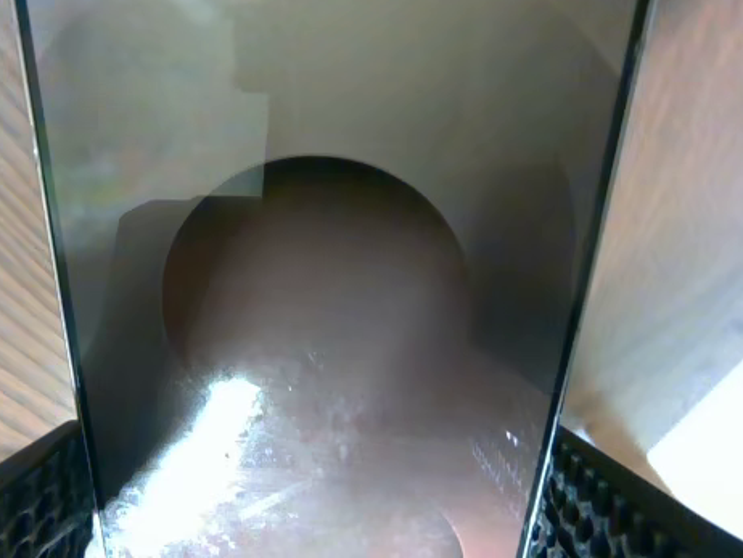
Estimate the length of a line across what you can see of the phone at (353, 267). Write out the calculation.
Real size ≈ 8.0 cm
Edge pixels: (57, 267), (589, 267)
Apparent size = 589 - 57 = 532 px
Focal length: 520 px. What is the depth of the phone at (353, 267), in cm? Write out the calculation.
Depth = focal length · real size / apparent size = 520 · 8.0 / 532 = 7.8 cm
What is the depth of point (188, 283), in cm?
7.9
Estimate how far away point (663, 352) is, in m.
0.428
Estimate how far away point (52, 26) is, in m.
0.068
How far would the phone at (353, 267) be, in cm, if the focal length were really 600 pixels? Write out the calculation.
Depth = focal length · real size / apparent size = 600 · 8.0 / 532 = 9.0 cm
